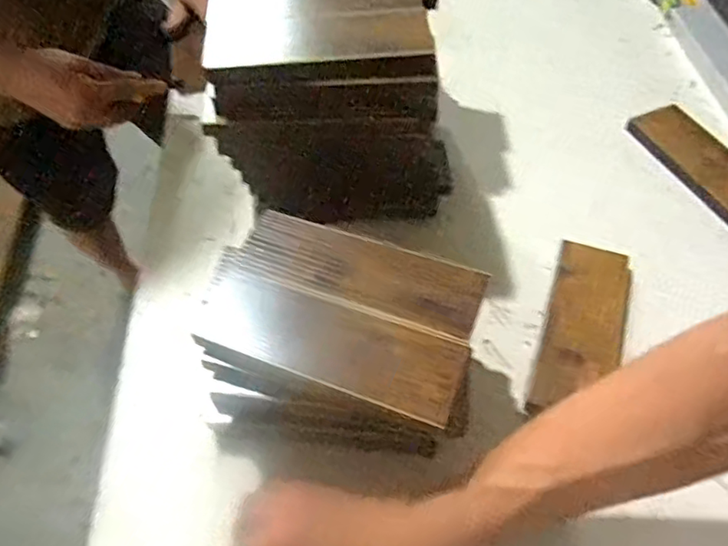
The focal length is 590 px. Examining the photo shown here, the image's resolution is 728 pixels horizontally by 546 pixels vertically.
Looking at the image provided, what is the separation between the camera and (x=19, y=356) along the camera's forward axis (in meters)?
1.424

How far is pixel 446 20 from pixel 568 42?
17.3 centimetres

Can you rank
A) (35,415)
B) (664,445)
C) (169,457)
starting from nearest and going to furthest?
(664,445), (169,457), (35,415)

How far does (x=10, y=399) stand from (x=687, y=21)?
1.521 meters

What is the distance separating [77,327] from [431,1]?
132.0cm

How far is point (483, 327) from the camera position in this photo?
21.04 inches

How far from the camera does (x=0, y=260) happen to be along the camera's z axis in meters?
1.449

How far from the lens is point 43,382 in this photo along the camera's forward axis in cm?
143.1

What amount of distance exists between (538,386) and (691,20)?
568 mm

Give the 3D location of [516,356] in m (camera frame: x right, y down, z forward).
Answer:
(0.129, 0.071, 0.516)

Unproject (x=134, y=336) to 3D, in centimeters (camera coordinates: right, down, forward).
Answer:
(-21.2, 5.9, 53.5)

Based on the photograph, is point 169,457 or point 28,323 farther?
point 28,323

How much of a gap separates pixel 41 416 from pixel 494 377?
127.4cm

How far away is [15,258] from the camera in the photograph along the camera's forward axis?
1468mm

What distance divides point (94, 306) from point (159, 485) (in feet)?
3.958

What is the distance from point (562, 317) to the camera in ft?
1.739

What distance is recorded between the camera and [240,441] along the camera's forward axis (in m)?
0.462

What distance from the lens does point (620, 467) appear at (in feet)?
1.132

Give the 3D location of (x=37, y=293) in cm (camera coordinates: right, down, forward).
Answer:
(-84.7, 5.3, 148.3)

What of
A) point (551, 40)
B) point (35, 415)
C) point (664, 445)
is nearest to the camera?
point (664, 445)

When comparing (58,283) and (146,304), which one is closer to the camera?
(146,304)

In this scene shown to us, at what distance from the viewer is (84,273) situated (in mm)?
1520

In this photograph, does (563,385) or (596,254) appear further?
(596,254)
